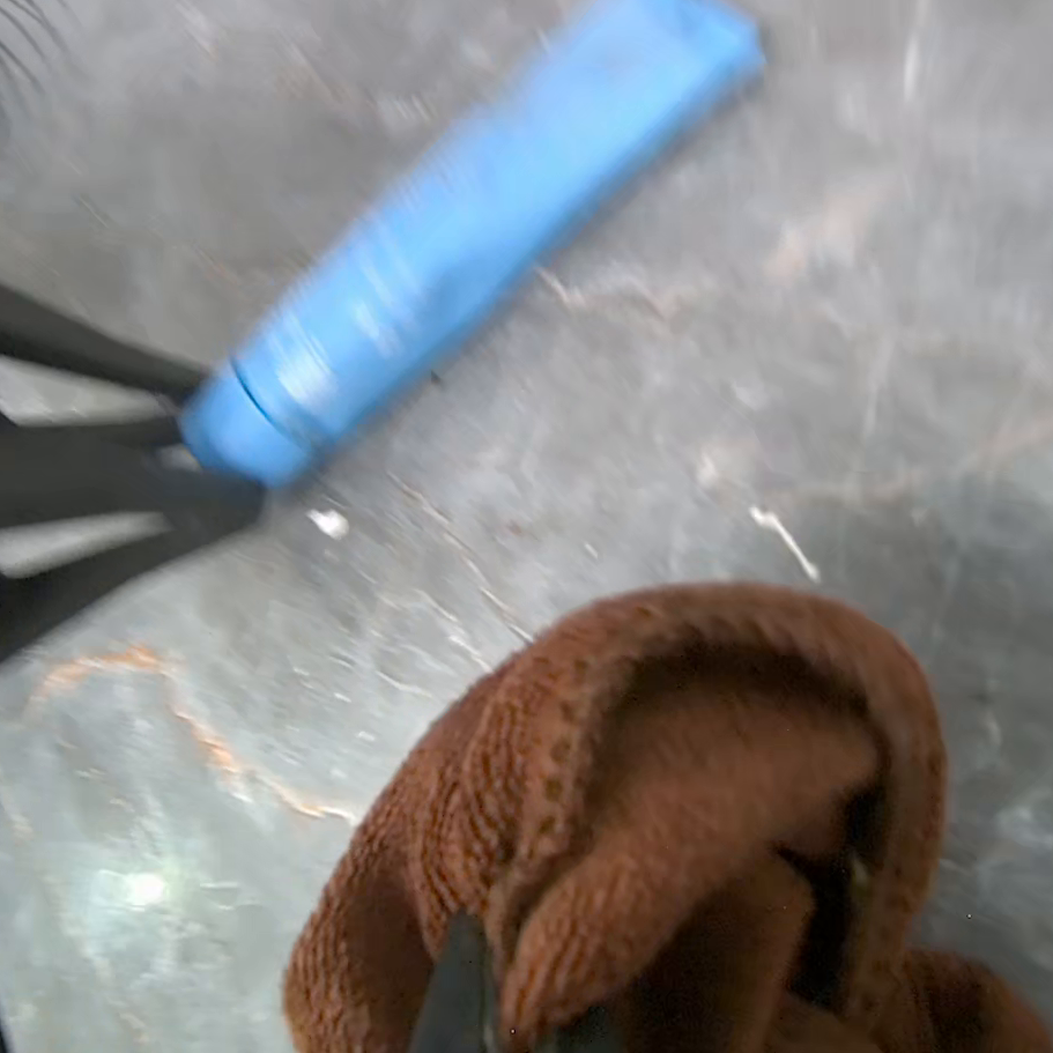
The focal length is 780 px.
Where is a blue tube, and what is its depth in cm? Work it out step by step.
Pixel: (652, 57)
Endpoints: (411, 172), (515, 286)
Size in pixels = √((515 - 411)² + (286 - 172)²) = 154 px
True size ≈ 3.3 cm
Distance from the camera = focal length × true size / size in pixels = 780 × 3.3 / 154 = 16.7 cm
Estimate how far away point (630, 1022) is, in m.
0.078
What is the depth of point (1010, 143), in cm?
12.9
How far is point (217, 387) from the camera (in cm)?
19.0
